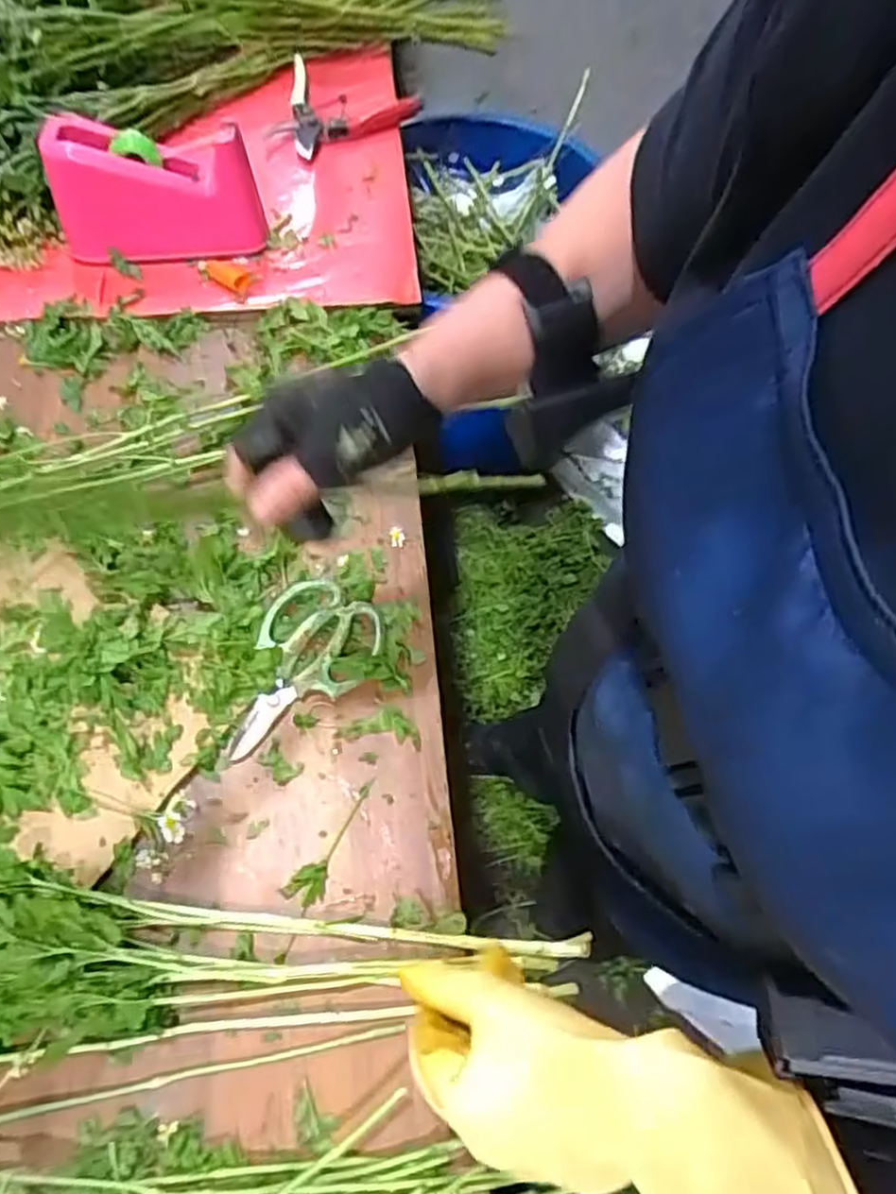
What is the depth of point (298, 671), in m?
0.554
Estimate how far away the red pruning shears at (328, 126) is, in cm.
89.4
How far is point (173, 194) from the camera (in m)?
0.697
